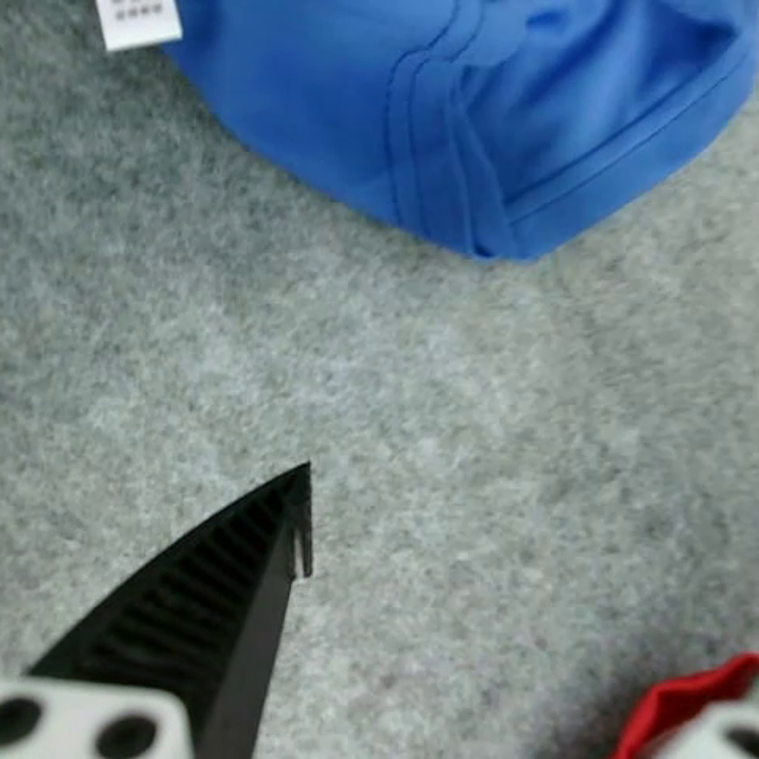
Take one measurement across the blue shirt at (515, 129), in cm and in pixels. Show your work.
Actual size: about 12.6 cm
Opposite edges: (230, 129), (720, 129)
Apparent size = 720 - 230 = 490 px
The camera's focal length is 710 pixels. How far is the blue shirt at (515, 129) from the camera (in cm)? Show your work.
Distance from the camera = focal length * actual size / apparent size = 710 * 12.6 / 490 = 18.3 cm
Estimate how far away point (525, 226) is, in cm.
17.9
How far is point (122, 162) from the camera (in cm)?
16.4
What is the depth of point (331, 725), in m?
0.172
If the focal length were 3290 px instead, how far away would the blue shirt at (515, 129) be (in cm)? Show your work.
Distance from the camera = focal length * actual size / apparent size = 3290 * 12.6 / 490 = 84.6 cm
